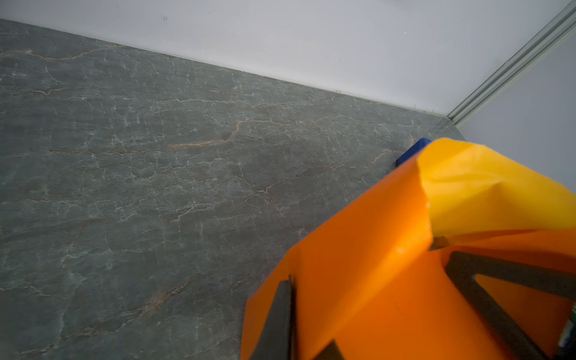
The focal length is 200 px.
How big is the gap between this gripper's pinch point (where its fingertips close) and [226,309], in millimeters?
134

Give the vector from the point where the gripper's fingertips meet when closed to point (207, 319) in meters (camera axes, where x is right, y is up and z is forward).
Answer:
(-0.076, -0.071, 0.091)

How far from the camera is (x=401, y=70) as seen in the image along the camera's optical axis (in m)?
0.495

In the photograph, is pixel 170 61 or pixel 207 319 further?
pixel 170 61

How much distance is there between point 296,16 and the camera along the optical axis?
37.2cm

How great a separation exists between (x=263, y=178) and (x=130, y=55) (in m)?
0.293

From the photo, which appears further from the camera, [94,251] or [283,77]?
[283,77]

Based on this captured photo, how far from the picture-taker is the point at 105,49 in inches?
12.49

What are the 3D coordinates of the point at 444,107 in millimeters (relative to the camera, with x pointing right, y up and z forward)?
(462, 198, 614)

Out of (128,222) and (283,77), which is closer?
(128,222)

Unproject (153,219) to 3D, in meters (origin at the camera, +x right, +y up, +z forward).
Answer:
(-0.146, -0.042, 0.214)

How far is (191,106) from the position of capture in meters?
0.311

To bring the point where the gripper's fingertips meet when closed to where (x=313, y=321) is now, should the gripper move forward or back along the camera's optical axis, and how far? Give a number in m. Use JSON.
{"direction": "back", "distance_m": 0.031}

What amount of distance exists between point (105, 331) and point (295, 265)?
18.4 cm

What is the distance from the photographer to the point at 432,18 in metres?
0.417

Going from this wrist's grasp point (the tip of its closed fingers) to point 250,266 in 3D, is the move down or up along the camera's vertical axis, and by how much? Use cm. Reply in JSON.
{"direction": "down", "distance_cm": 3.9}

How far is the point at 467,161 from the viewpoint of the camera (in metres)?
0.085

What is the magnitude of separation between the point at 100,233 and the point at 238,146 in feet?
0.577

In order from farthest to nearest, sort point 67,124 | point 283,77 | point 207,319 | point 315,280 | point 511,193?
point 283,77 > point 67,124 > point 207,319 > point 511,193 > point 315,280

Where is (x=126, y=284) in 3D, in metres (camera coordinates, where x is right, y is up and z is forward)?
(-0.147, -0.089, 0.180)

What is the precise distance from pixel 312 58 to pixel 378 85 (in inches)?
7.64

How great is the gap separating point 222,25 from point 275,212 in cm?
32.9

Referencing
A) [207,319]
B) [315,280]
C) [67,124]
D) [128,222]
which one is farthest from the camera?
[67,124]

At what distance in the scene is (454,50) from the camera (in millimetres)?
480

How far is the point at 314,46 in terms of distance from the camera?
415 mm

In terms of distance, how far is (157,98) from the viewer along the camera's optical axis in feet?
0.981

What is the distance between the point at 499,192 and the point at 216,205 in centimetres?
23.9
